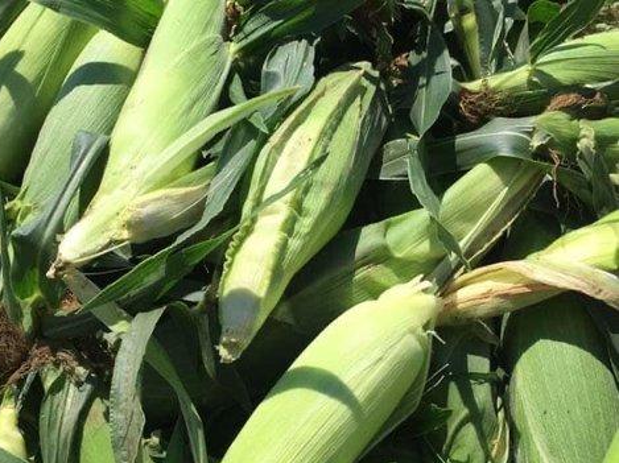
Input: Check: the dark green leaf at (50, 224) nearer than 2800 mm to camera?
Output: yes
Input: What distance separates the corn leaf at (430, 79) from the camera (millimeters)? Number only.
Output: 1273
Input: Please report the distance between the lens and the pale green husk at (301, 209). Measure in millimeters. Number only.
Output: 1172
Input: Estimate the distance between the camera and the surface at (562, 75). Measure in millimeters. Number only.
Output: 1280
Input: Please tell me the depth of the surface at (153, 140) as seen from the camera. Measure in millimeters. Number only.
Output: 1188
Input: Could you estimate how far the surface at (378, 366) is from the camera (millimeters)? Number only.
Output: 1128
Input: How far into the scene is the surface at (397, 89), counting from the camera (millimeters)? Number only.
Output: 1295
